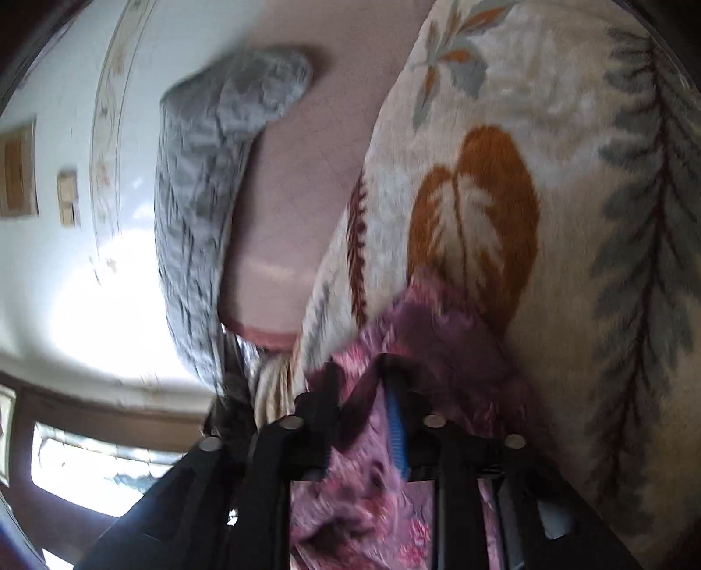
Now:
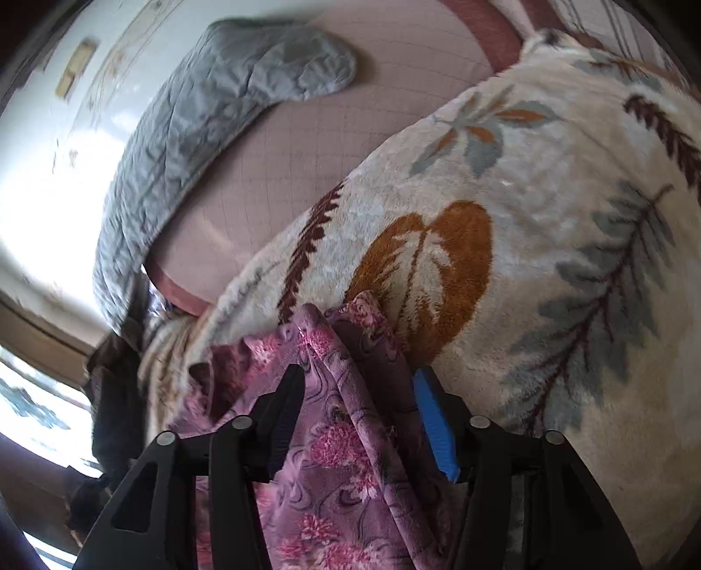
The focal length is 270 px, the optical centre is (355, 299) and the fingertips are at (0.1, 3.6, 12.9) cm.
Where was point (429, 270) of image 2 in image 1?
[475, 217]
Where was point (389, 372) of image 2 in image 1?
[472, 343]
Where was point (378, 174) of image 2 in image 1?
[388, 144]
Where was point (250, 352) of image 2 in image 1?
[340, 367]
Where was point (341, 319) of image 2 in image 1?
[406, 305]
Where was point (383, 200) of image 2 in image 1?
[403, 167]
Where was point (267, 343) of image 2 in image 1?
[353, 353]
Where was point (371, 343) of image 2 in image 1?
[444, 319]
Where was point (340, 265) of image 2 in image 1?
[391, 248]
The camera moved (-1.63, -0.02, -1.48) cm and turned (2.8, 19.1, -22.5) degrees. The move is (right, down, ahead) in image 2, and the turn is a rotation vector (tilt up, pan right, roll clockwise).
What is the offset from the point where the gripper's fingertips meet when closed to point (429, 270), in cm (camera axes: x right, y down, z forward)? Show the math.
Match in image 1: (475, 217)
Lens distortion: too large to triangulate
Estimated depth: about 16.5 cm
Right of the camera: about 4.7 cm
Down from the camera: about -1.8 cm
Offset = (right, down, depth) - fingertips = (4.7, -1.8, 16.5) - (0.1, 3.6, 12.9) = (4.6, -5.4, 3.6) cm
Between the fingers? no
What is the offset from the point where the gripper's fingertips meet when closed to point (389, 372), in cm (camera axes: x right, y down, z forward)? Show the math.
Match in image 1: (472, 343)
Lens distortion: too large to triangulate
Estimated depth: about 13.8 cm
Right of the camera = (x - centre x) * depth / focal length = (389 - 355) * 13.8 / 270 = 1.7 cm
Down from the camera = (y - centre y) * depth / focal length = (372 - 299) * 13.8 / 270 = 3.7 cm
Offset = (right, down, depth) - fingertips = (1.7, 3.7, 13.8) - (0.1, 3.6, 12.9) = (1.6, 0.1, 0.9) cm
Between the fingers? maybe
